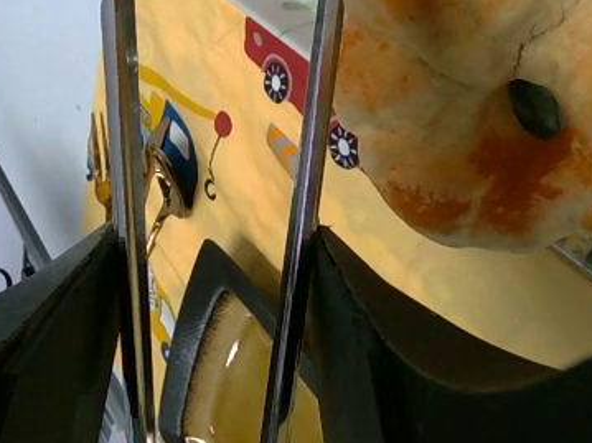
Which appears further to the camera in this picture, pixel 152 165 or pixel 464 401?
pixel 152 165

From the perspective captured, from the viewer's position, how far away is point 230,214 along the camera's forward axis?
0.357 meters

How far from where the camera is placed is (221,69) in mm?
330

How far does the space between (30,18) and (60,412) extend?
53.4 centimetres

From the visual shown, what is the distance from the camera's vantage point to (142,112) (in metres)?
0.412

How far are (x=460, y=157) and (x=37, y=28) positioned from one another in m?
0.474

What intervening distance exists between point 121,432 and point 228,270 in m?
0.341

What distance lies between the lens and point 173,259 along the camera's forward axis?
421 millimetres

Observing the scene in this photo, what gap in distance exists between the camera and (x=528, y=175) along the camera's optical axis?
0.586ft

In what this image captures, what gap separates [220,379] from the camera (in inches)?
15.56

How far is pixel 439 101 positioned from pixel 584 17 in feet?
0.135

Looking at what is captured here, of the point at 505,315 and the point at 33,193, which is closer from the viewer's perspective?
the point at 505,315

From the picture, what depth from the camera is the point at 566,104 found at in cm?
16.1

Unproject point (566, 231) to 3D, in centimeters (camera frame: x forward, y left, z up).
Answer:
(17.7, -7.1, -0.2)

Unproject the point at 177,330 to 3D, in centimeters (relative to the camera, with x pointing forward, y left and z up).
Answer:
(38.9, 7.2, -6.5)

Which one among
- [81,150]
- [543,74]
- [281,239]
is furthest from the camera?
[81,150]

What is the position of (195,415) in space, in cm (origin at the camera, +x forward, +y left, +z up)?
(42.2, 6.5, -12.4)

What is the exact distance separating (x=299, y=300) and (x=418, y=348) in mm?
54

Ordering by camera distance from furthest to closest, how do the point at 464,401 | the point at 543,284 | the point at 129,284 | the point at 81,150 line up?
the point at 81,150, the point at 543,284, the point at 129,284, the point at 464,401

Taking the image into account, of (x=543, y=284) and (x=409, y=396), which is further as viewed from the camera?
(x=543, y=284)

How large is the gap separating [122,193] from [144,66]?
11.53 inches

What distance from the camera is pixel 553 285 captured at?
217 mm

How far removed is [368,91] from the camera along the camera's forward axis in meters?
0.180
